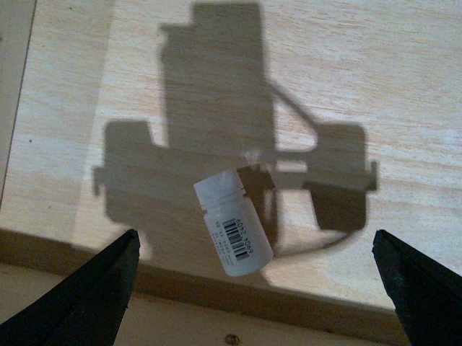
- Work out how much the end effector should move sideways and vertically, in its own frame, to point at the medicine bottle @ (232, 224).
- left 0.3 inches / down 0.8 inches
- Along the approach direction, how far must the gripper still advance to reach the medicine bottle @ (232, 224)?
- approximately 1.4 inches
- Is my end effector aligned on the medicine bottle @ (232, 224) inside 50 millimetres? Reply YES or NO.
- YES
